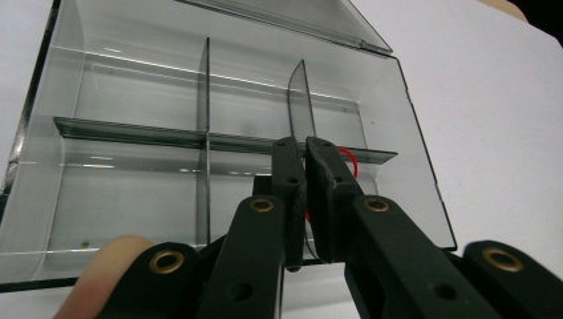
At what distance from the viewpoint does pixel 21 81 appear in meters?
0.136

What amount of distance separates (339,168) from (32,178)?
0.102 m

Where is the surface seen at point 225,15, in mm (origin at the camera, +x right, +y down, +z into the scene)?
(-30, -77, 154)

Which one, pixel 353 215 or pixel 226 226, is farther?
pixel 226 226

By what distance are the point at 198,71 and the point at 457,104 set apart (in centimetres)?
24.3

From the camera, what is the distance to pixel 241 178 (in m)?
0.158

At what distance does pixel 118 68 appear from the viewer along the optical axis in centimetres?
15.5

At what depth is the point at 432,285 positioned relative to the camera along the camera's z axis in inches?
1.97

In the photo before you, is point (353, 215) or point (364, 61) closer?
point (353, 215)

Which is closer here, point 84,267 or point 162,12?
point 84,267

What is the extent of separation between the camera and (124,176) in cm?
13.6

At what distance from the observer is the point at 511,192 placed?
0.259 meters

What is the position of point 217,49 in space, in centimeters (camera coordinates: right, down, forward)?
(-4.0, -6.9, 17.9)

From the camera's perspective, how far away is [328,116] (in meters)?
0.204

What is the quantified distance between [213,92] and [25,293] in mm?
125

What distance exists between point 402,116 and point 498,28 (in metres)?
0.351

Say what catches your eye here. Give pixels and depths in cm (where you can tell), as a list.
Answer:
- thin red band (348, 164)
- box (133, 133): 12.8 cm

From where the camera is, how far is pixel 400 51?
0.270m
